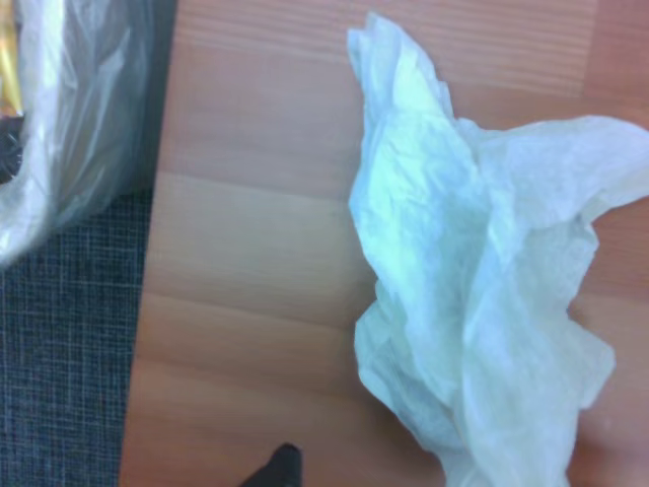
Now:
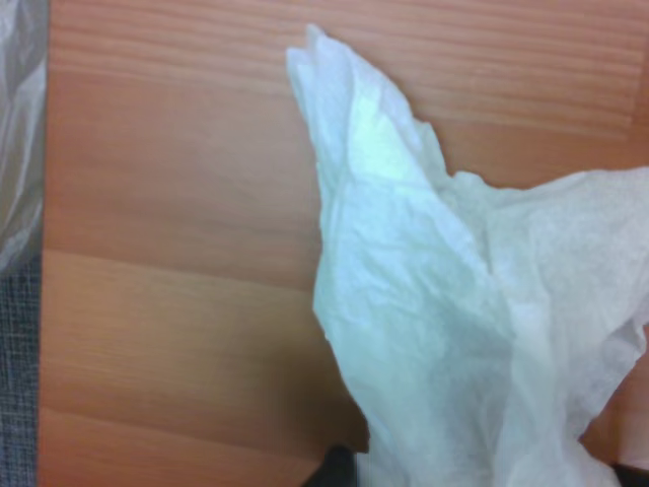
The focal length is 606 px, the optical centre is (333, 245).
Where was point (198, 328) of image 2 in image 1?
[270, 238]
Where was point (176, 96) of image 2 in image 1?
[264, 67]
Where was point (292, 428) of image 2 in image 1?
[336, 314]
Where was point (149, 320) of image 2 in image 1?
[234, 231]
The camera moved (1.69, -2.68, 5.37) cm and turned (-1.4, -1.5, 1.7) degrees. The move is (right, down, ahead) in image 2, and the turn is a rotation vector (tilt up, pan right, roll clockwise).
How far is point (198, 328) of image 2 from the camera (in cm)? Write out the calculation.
Match in image 1: (270, 238)
Lens distortion: small
Corrected for the turn = (270, 238) rotated by (1.4, 1.5, -1.7) degrees = (286, 225)
Disparity in y = 225 - 328 = -103 px
Pixels from centre = 225 - 245 = -20 px
Depth = (focal length × move down - pixels from centre × move ahead) / disparity = (606 × (-2.68) - (-20) × 5.37) / (-103) = (-1624.08 - (-107.4)) / (-103) = -1516.68 / (-103) = 14.7 cm
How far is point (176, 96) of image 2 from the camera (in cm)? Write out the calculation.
Match in image 1: (264, 67)
Lens distortion: small
Corrected for the turn = (264, 67) rotated by (1.4, 1.5, -1.7) degrees = (274, 53)
Disparity in x = 274 - 176 = 98 px
Pixels from centre = 274 - 333 = -59 px
Depth = (focal length × move right - pixels from centre × move ahead) / disparity = (606 × 1.69 - (-59) × 5.37) / 98 = (1024.14 - (-316.83)) / 98 = 1340.97 / 98 = 13.7 cm
